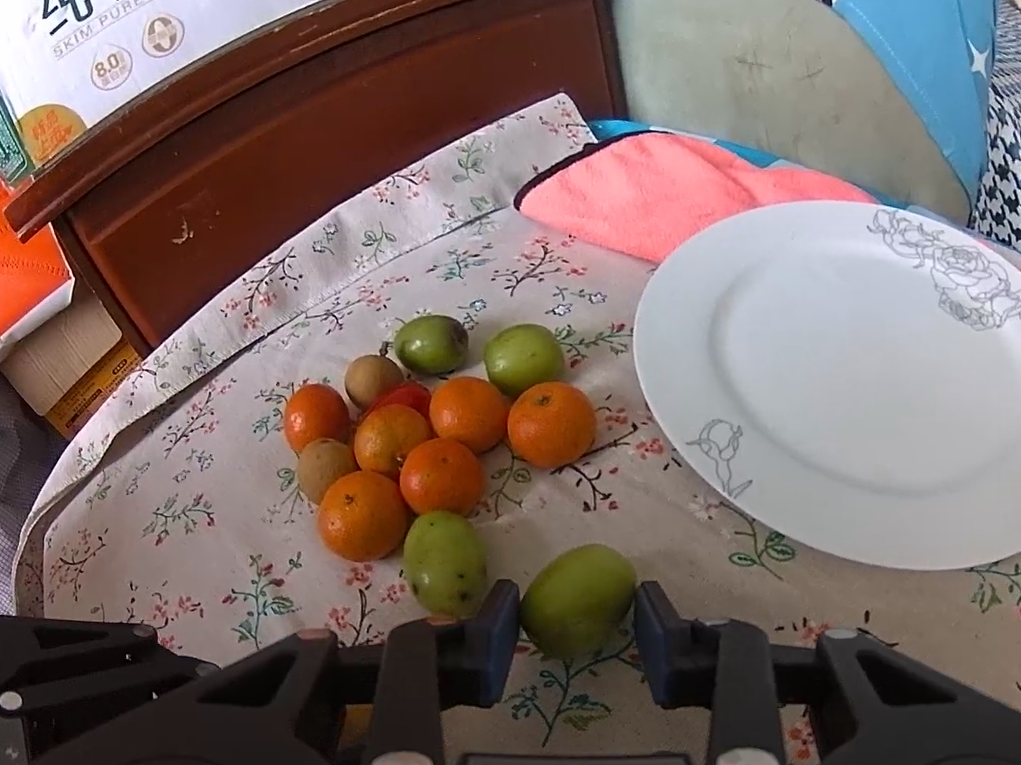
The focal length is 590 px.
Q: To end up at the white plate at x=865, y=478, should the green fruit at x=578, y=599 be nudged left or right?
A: right
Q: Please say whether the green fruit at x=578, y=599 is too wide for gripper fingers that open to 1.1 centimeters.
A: yes
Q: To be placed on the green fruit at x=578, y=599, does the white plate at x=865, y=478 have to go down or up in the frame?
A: down
